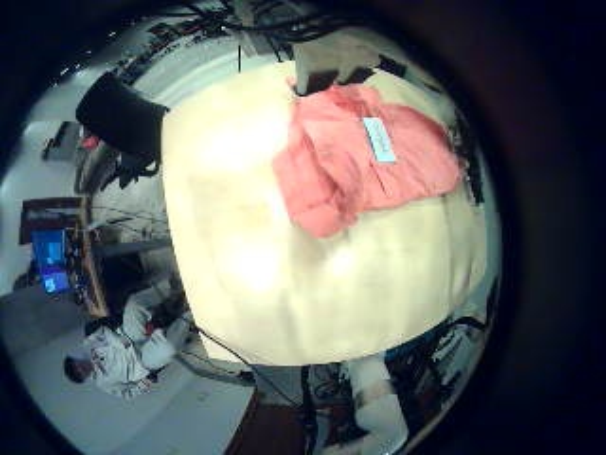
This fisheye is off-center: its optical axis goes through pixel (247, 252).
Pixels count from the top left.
Is the spot at (x=158, y=198) nearer the camera than the spot at (x=207, y=211), or is it the reverse?

spot at (x=207, y=211)

Camera distance of the spot at (x=222, y=186)? [centimetres] Number only.

26.2

What's the camera's distance to the spot at (x=233, y=253)? [centimetres] Number only.

27.5

Which object has the greater depth, the spot at (x=237, y=372) or the spot at (x=296, y=264)?

spot at (x=237, y=372)

Could you estimate how far the spot at (x=182, y=298) is from the camera? [centimetres] Number only.

130.7

